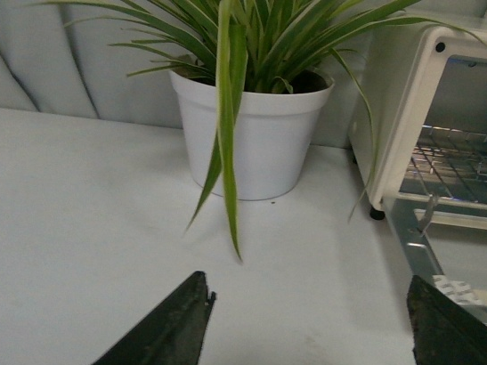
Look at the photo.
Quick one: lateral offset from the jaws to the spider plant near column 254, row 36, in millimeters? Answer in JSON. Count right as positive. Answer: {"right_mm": -26}
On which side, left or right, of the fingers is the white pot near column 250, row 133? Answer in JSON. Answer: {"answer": "left"}
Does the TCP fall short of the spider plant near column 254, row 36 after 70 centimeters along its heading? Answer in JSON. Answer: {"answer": false}
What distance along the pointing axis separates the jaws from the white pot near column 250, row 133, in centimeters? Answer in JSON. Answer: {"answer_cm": 26.5}
